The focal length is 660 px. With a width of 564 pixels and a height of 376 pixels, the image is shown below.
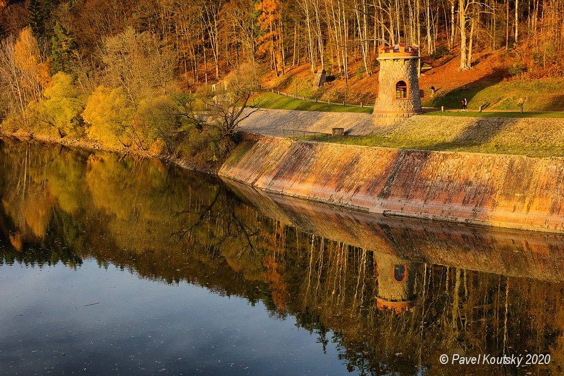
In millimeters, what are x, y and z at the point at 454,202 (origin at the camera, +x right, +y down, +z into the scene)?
(11647, 1003, 44156)

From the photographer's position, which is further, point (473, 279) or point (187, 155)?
point (187, 155)

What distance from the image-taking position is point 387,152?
5100cm

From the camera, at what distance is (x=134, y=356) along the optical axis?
27062mm

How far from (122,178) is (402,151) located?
3139 cm

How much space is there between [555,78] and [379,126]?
16247 millimetres

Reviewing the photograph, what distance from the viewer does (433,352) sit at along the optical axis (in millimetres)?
26406

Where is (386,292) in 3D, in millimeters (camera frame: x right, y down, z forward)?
(5270, 5241, 32969)

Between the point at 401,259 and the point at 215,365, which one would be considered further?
the point at 401,259

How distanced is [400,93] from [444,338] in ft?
114

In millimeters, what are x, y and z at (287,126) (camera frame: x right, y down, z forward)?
(569, -6764, 72375)

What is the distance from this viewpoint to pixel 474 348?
26.5 metres

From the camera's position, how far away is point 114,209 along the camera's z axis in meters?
53.2

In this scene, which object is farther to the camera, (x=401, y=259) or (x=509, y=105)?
(x=509, y=105)

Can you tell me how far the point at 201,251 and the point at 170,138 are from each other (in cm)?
3778

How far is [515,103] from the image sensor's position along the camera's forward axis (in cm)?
5672

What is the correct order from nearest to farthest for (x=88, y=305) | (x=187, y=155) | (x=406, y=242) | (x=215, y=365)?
(x=215, y=365) < (x=88, y=305) < (x=406, y=242) < (x=187, y=155)

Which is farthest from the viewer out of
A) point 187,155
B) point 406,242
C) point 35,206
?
point 187,155

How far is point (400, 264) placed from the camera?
37125 mm

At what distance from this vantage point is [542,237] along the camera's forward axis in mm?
39219

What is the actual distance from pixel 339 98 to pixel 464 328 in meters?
53.7

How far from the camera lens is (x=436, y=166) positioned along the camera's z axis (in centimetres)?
4678

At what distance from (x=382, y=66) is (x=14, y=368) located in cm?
4236
